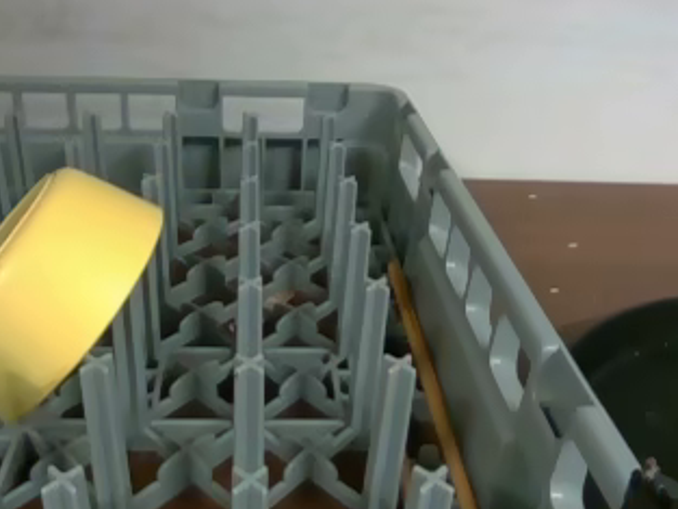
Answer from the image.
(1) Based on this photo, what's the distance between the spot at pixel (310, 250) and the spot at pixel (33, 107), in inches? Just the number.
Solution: 10
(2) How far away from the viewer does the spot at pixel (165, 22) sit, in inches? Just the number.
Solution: 22
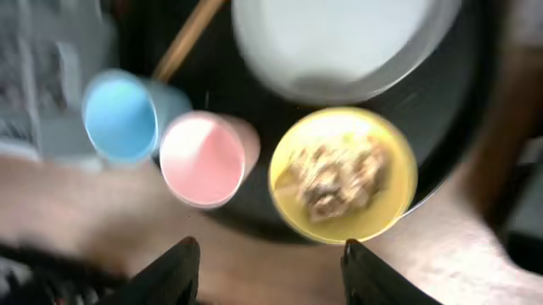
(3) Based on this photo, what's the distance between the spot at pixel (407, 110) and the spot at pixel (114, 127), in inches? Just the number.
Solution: 11
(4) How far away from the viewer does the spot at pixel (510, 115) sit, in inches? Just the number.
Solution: 10
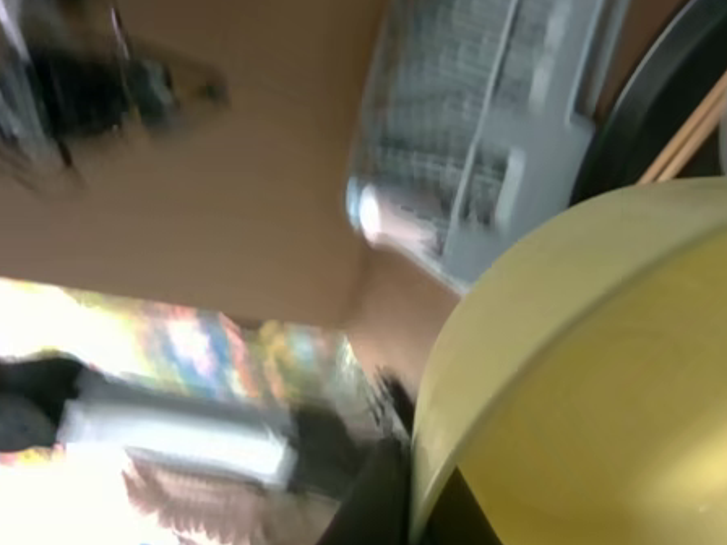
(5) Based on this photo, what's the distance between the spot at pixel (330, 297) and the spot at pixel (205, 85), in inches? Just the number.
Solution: 27
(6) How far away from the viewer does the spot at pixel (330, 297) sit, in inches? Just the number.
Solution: 42
